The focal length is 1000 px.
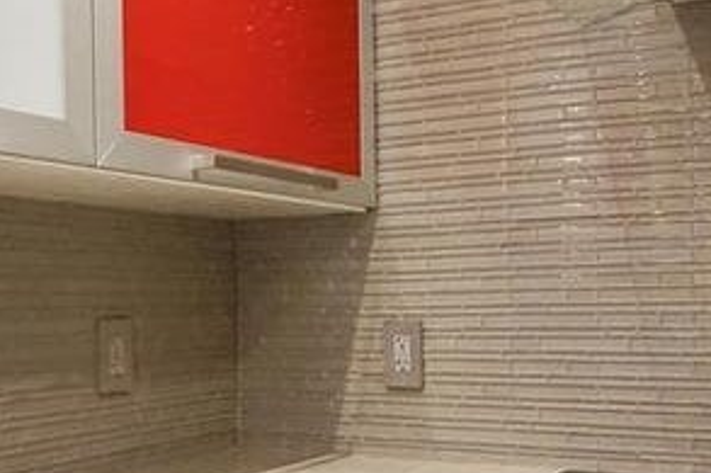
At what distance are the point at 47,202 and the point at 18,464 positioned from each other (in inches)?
15.3

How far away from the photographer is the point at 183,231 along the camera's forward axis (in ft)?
5.92

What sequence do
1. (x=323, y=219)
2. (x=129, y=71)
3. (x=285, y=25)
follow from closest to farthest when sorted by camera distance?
(x=129, y=71) → (x=285, y=25) → (x=323, y=219)

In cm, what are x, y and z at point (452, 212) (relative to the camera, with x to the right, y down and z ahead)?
(17, -4, 171)

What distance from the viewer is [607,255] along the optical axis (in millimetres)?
1574

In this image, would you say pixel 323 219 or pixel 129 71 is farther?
pixel 323 219

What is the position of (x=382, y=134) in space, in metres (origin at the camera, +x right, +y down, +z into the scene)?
(0.05, -0.18, 1.78)

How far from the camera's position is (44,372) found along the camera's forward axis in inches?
58.7

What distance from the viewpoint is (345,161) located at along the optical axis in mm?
1673

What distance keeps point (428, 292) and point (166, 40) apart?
666 millimetres

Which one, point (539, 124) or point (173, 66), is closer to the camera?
point (173, 66)

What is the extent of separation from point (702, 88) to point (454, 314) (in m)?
0.53

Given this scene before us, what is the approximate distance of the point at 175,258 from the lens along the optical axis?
5.84ft

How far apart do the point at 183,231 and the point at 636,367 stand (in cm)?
82

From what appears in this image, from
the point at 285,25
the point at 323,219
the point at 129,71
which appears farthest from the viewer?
the point at 323,219

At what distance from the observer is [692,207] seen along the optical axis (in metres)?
1.52

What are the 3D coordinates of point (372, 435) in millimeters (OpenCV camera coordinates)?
(30, 357, 1766)

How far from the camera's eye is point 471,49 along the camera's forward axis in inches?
67.6

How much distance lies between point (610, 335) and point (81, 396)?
0.84 metres

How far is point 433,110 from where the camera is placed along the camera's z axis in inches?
68.5

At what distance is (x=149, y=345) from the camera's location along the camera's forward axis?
1.70 m

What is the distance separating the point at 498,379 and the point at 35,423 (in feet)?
2.42
